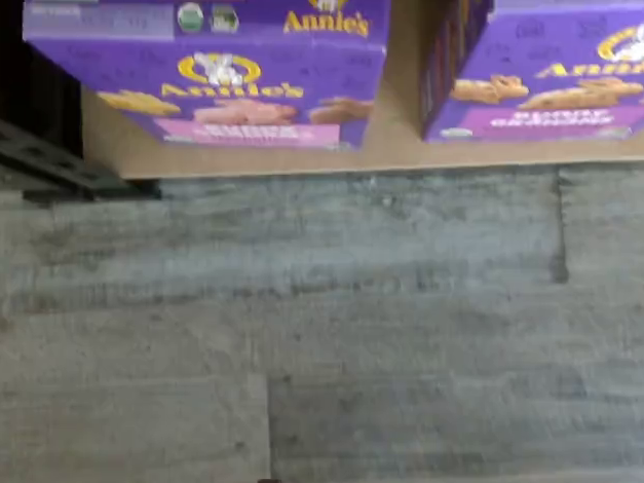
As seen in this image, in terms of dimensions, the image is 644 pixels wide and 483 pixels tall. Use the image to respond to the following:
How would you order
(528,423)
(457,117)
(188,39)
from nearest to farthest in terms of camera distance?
(188,39)
(457,117)
(528,423)

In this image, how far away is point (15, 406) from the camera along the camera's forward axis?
1.619ft

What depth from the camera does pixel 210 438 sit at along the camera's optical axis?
486 mm

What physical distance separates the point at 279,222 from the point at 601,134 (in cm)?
24.2

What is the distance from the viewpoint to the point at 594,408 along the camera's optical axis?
476mm

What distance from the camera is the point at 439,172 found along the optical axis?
1.635 ft

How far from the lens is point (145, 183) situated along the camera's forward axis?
474 mm

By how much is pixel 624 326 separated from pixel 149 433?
1.248 ft

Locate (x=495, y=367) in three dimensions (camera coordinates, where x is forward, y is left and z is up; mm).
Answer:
(482, -136, -98)

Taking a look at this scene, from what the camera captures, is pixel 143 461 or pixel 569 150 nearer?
pixel 569 150

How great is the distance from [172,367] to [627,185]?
15.28 inches

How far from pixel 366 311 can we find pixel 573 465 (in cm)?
19.6

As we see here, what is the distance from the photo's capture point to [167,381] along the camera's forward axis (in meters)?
0.49

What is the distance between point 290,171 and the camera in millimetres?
436

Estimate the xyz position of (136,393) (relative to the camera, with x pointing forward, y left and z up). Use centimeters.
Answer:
(49.1, 14.7, -11.9)

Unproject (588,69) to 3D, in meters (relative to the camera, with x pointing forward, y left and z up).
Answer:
(0.287, -0.123, 0.079)

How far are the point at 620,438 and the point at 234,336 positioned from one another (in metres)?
0.31

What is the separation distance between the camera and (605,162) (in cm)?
49.4

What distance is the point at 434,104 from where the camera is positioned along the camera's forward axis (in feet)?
1.22

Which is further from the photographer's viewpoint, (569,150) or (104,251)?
(104,251)

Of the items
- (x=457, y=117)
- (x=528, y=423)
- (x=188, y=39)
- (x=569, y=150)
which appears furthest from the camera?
(x=528, y=423)

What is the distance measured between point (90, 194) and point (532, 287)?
0.35 meters
